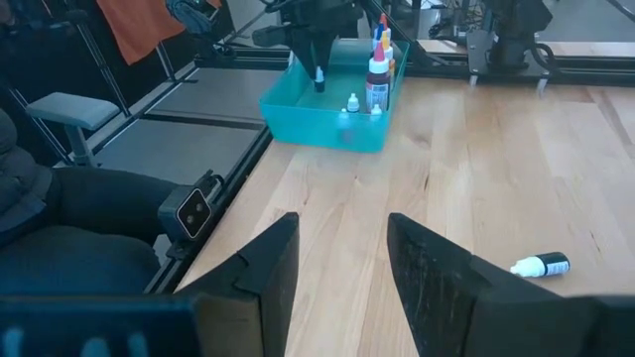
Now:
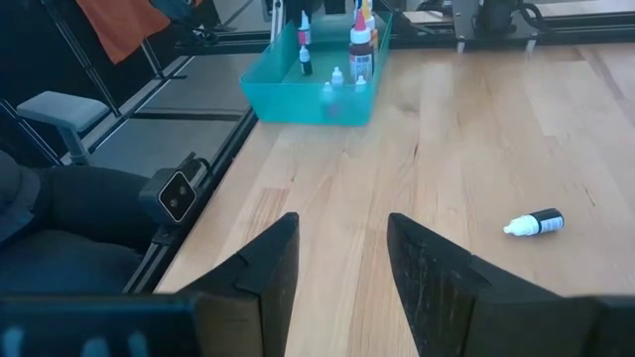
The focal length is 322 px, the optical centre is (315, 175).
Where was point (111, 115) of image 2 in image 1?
[121, 115]
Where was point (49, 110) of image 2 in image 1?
[62, 110]
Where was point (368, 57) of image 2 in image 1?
[385, 86]
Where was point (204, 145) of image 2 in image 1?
[213, 153]
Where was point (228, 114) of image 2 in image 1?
[240, 122]
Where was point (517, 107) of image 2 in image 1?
[526, 145]
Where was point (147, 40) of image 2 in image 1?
[162, 43]
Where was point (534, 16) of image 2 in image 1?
[546, 55]
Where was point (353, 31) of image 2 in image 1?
[372, 61]
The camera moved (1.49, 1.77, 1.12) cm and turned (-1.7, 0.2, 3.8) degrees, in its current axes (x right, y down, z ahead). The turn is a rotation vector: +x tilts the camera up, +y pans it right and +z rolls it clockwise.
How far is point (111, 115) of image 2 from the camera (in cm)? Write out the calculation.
Same point in image 1: (121, 115)
Lens distortion: small
Without the rotation = (121, 115) rotated by (1.7, -0.2, -3.8) degrees = (115, 118)
Disparity in x = 115 − 111 = 4 px, too small to triangulate
Estimated depth ≈ 220.9 cm
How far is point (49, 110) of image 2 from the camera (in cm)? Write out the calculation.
Same point in image 1: (62, 110)
Lens distortion: small
Without the rotation = (62, 110) rotated by (1.7, -0.2, -3.8) degrees = (55, 117)
Disparity in y = 117 − 110 = 7 px, too small to triangulate
Estimated depth ≈ 73.9 cm
